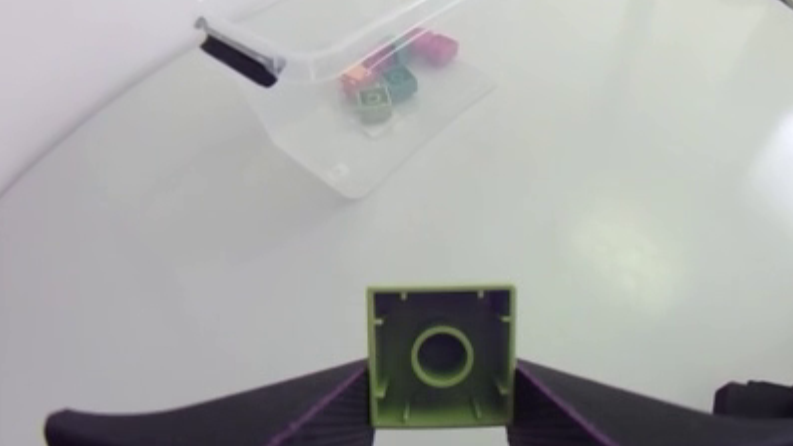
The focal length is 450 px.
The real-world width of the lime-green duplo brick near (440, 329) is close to 1.3 inches.
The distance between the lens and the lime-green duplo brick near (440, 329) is 3.9 inches.
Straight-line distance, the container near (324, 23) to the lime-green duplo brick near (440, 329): 16.6 inches.
